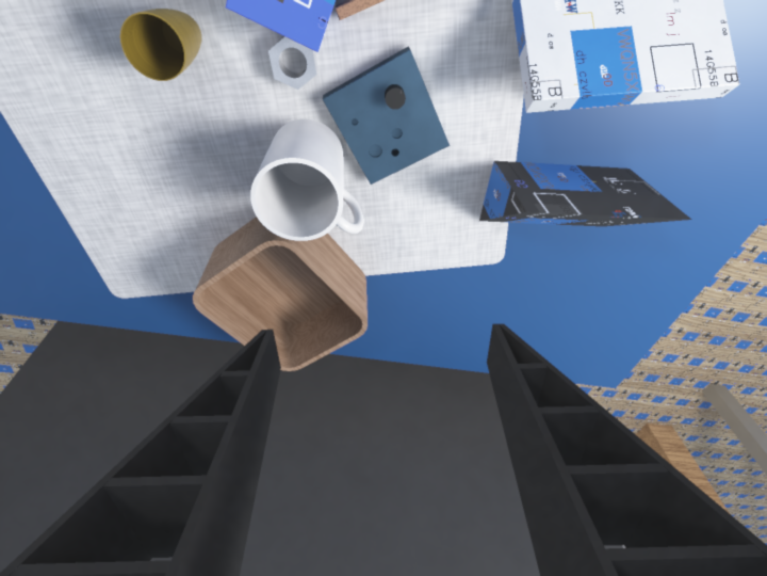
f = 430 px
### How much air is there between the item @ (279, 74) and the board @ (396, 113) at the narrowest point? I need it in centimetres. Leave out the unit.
2

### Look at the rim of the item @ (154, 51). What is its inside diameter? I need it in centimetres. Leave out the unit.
4

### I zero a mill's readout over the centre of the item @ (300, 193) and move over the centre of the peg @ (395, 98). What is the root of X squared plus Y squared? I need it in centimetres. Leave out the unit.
11

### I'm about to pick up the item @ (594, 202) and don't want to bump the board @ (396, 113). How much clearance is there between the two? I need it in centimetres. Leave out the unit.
6

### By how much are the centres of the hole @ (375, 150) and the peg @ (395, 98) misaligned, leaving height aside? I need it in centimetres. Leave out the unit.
6

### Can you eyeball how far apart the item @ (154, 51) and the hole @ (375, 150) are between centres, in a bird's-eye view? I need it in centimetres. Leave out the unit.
20

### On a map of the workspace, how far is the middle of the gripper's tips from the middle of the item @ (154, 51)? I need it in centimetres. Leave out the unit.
16

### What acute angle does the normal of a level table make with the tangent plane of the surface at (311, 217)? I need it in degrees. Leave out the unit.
1

